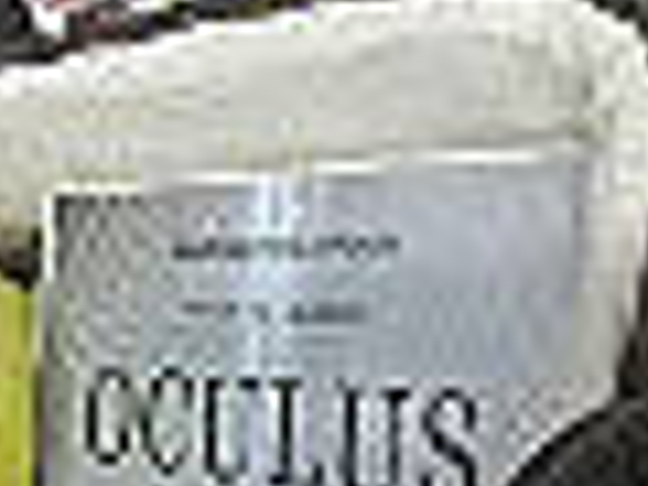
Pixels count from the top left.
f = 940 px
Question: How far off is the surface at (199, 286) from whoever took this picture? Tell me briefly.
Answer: Depth: 267mm.

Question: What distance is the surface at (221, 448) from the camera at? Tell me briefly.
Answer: 249mm, roughly.

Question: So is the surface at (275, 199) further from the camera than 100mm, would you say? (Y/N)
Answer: Y

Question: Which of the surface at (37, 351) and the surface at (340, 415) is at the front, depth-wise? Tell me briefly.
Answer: the surface at (340, 415)

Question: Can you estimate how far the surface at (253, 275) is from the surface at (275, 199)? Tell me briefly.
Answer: Around 22mm.

